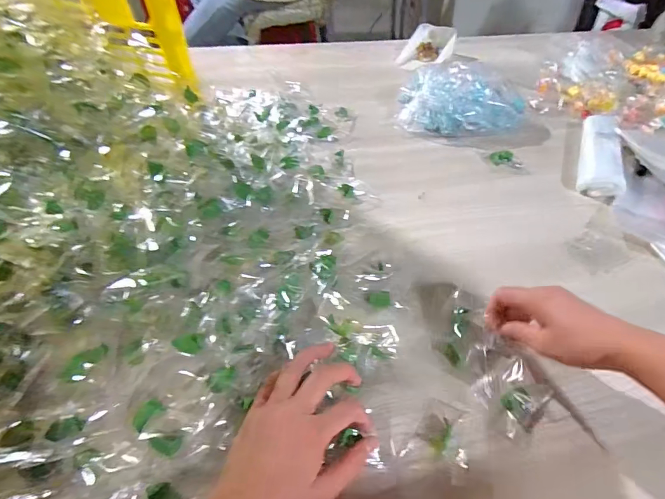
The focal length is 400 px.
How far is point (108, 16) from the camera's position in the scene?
66.4 cm

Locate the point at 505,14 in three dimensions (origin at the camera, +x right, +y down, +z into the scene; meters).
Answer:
(0.721, -0.967, 1.574)

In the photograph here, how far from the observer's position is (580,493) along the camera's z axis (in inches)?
12.56

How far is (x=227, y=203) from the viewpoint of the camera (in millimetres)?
548

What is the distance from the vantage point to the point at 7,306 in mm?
451

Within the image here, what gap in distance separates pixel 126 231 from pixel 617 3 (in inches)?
74.64

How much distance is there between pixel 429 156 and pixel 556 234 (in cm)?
25.2

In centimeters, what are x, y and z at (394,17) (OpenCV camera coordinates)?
(33.9, -122.9, 210.3)

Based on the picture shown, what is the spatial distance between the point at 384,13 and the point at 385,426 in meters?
2.248

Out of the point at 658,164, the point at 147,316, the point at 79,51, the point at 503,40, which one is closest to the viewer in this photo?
the point at 147,316

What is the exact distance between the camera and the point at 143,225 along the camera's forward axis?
486mm

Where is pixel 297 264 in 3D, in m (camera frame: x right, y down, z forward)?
(-0.036, 0.018, 0.472)

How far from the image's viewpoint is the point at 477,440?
352mm

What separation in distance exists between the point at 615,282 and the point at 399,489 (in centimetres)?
36.9

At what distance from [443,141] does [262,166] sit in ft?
1.106

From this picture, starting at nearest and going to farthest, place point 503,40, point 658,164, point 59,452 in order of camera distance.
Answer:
1. point 59,452
2. point 658,164
3. point 503,40

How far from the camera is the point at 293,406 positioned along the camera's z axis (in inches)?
13.46

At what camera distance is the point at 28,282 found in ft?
1.544

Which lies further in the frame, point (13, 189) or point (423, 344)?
point (13, 189)

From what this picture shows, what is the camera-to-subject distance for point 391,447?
0.355m

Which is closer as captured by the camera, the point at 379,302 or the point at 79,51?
the point at 379,302

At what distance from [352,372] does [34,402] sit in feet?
0.957

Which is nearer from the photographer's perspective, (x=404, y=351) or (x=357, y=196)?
(x=404, y=351)
